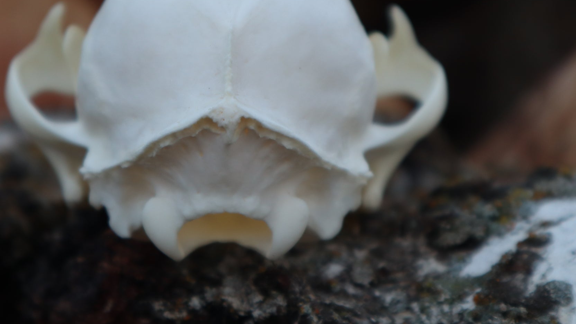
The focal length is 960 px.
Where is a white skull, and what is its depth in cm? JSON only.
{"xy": [226, 82], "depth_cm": 13.9}
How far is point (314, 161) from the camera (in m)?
0.145
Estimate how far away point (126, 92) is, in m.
0.147
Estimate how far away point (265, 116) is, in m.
0.140
